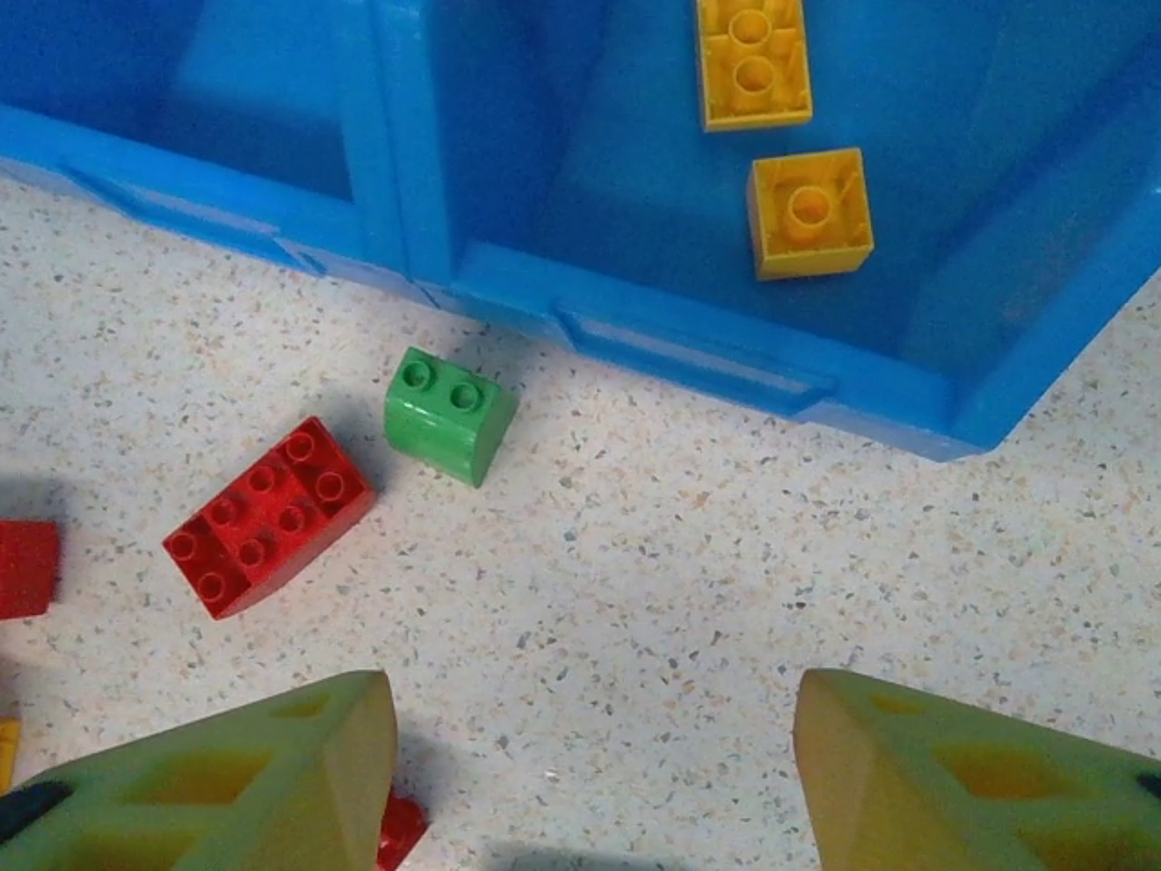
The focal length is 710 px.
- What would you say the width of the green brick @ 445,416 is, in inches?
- Around 1.5 in across.
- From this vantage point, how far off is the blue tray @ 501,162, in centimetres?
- Roughly 19.3 cm from the viewpoint.
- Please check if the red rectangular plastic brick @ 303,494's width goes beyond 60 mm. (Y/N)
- N
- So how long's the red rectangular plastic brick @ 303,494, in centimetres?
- About 6.1 cm, I think.
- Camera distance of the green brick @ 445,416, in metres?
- Depth: 0.208 m.
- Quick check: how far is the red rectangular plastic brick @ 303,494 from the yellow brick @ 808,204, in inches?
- Estimated: 7.0 in.
